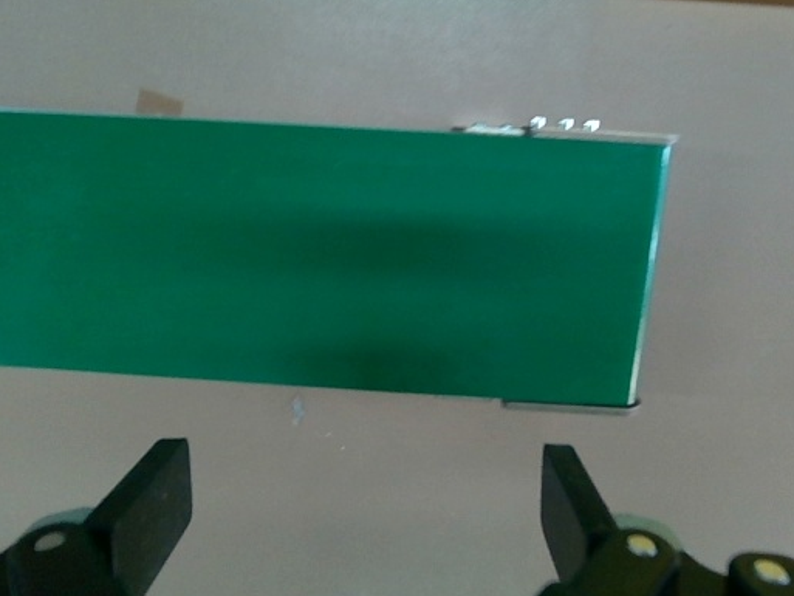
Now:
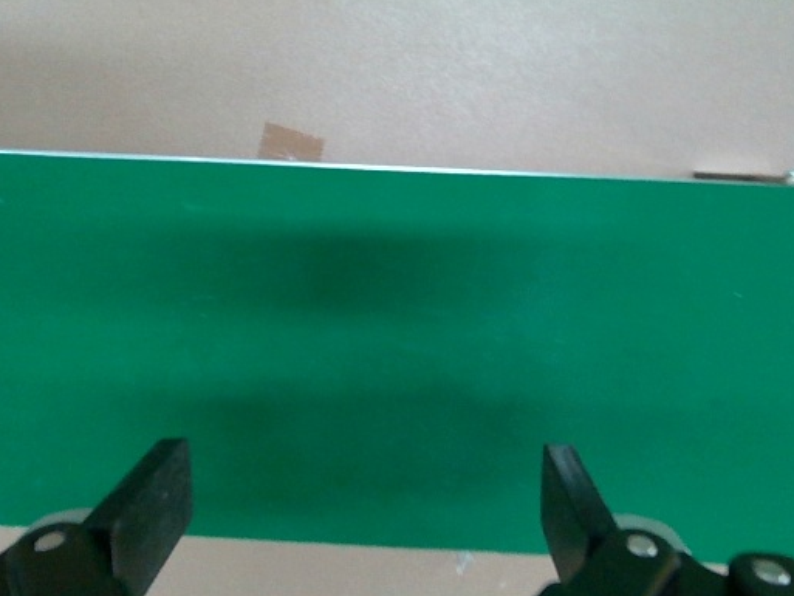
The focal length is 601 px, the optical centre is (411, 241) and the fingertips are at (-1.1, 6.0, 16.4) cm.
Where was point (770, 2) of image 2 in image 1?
[500, 1]
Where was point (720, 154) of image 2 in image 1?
[465, 109]
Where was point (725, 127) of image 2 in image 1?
[468, 90]
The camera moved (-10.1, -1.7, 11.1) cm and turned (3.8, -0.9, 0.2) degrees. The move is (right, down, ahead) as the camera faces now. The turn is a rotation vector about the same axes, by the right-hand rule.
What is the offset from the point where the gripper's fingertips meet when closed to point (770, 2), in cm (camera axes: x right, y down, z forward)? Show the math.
In image 1: (500, 1)
Lens distortion: small
Corrected for the turn = (500, 1) rotated by (-3.8, 0.9, -0.2) degrees = (507, 45)
Parallax in x = 507 - 770 = -263 px
Pixels from centre = 507 - 411 = 96 px
Depth = (focal length × move right - pixels from centre × move ahead) / parallax = (601 × (-10.1) - 96 × 11.1) / (-263) = (-6070.1 - 1065.6) / (-263) = -7135.7 / (-263) = 27.1 cm
Right of the camera ≈ 16.4 cm
Down from the camera ≈ -10.9 cm
From the fingertips = (right, down, depth) - fingertips = (16.4, -10.9, 27.1) - (-1.1, 6.0, 16.4) = (17.5, -16.9, 10.7) cm
Would closing now pinch that exact spot? no
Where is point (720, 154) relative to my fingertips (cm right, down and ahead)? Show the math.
In image 1: (465, 109)
Lens distortion: small
Corrected for the turn = (465, 109) rotated by (-3.8, 0.9, -0.2) degrees = (473, 150)
Parallax in x = 473 - 720 = -247 px
Pixels from centre = 473 - 411 = 62 px
Depth = (focal length × move right - pixels from centre × move ahead) / parallax = (601 × (-10.1) - 62 × 11.1) / (-247) = (-6070.1 - 688.2) / (-247) = -6758.3 / (-247) = 27.4 cm
Right of the camera = (x - centre x) × depth / focal length = (720 - 411) × 27.4 / 601 = 14.1 cm
Down from the camera = (y - centre y) × depth / focal length = (154 - 241) × 27.4 / 601 = -4.0 cm
From the fingertips = (right, down, depth) - fingertips = (14.1, -4.0, 27.4) - (-1.1, 6.0, 16.4) = (15.2, -10.0, 11.0) cm
Would closing now pinch that exact spot? no
